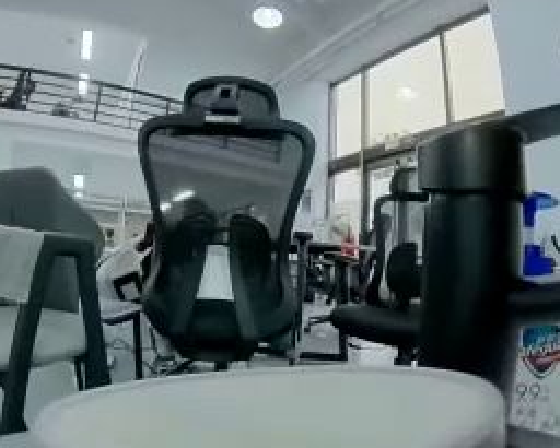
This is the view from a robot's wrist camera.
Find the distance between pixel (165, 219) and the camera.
95.6 cm
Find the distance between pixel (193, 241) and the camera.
95.4 cm
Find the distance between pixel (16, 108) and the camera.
441.8 cm
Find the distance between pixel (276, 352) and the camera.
209.7 cm
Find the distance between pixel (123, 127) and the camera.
506.3 cm
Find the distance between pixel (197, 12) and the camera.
544.4 cm
